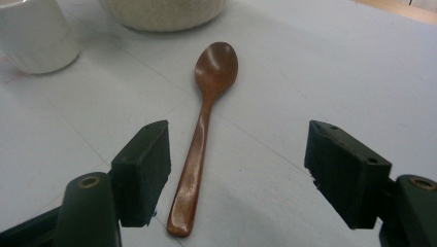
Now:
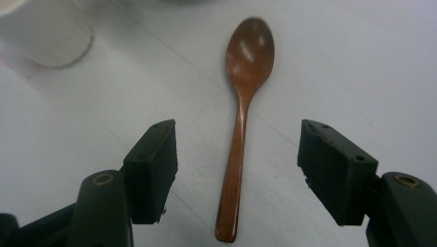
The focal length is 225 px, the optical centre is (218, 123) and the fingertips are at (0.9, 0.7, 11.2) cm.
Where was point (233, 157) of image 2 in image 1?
[193, 150]
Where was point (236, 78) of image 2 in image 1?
[203, 85]
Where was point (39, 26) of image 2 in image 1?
[30, 26]
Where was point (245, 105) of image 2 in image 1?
[209, 107]
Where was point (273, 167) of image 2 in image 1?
[237, 161]
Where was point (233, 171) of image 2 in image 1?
[192, 163]
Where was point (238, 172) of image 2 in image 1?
[198, 164]
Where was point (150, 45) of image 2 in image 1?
[130, 63]
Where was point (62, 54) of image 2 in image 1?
[46, 59]
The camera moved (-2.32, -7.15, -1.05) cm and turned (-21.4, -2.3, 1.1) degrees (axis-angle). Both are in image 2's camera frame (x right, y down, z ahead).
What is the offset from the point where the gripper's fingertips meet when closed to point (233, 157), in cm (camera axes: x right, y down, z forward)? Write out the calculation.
Match in image 1: (193, 150)
Lens distortion: small
With the camera's turn undone = (193, 150) rotated by (21.4, 2.3, -1.1) degrees = (201, 65)
Disparity in y = 65 − 157 = -92 px
Pixels from centre = 65 − 123 = -58 px
Depth = (focal length × move down − pixels from centre × move ahead) ÷ disparity = (225 × (-7.15) − (-58) × (-1.05)) ÷ (-92) = (-1608.75 − 60.9) ÷ (-92) = -1669.65 ÷ (-92) = 18.1 cm
Right of the camera = (x − centre x) × depth ÷ focal length = (233 − 218) × 18.1 ÷ 225 = 1.2 cm
Down from the camera = (y − centre y) × depth ÷ focal length = (157 − 123) × 18.1 ÷ 225 = 2.7 cm
Offset = (right, down, depth) − fingertips = (1.2, 2.7, 18.1) − (0.9, 0.7, 11.2) = (0.3, 2.0, 6.9) cm
Would closing now pinch that exact spot? no
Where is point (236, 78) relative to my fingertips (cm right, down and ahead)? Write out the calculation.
Match in image 1: (203, 85)
Lens distortion: small
With the camera's turn undone = (203, 85) rotated by (21.4, 2.3, -1.1) degrees = (209, -12)
Disparity in y = -12 − 78 = -90 px
Pixels from centre = -12 − 123 = -135 px
Depth = (focal length × move down − pixels from centre × move ahead) ÷ disparity = (225 × (-7.15) − (-135) × (-1.05)) ÷ (-90) = (-1608.75 − 141.75) ÷ (-90) = -1750.5 ÷ (-90) = 19.4 cm
Right of the camera = (x − centre x) × depth ÷ focal length = (236 − 218) × 19.4 ÷ 225 = 1.6 cm
Down from the camera = (y − centre y) × depth ÷ focal length = (78 − 123) × 19.4 ÷ 225 = -3.9 cm
Offset = (right, down, depth) − fingertips = (1.6, -3.9, 19.4) − (0.9, 0.7, 11.2) = (0.7, -4.6, 8.2) cm
Would closing now pinch that exact spot? no
